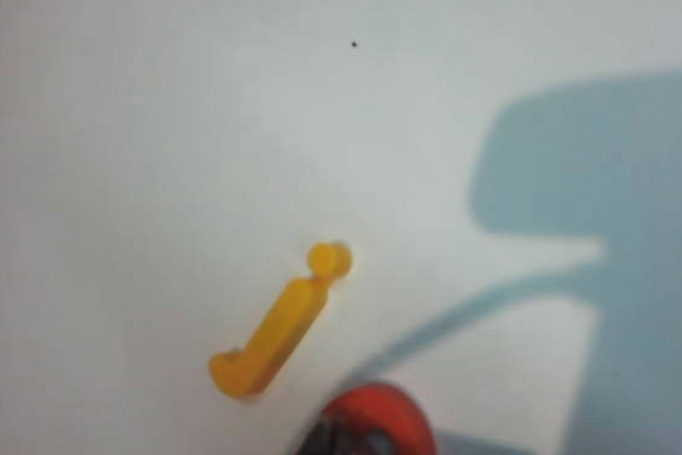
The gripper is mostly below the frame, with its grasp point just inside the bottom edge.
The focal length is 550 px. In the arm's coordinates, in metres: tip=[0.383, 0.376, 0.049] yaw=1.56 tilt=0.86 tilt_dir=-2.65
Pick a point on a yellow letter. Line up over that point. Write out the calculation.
Yellow letter: pixel (277, 325)
Where the gripper would land: (347, 431)
Error right in the image ~ -0.017 m
Error up in the image ~ 0.018 m
Image right, in the arm's axes = (cos(yaw), sin(yaw)) = (cos(1.56), sin(1.56)) = (0.011, 1.000)
Image up, in the arm's axes = (-sin(yaw), cos(yaw)) = (-1.000, 0.011)
Move = error right * image right + error up * image up = -0.017 * (0.011, 1.000) + 0.018 * (-1.000, 0.011) = (-0.018, -0.017) m
New position = tip + move = (0.383, 0.376) + (-0.018, -0.017) = (0.365, 0.359) m
Length of the move = sqrt((-0.018)**2 + (-0.017)**2) = 0.025 m
Lined up to begin with (within 0.02 m)? 0.025 >= 0.02, so no
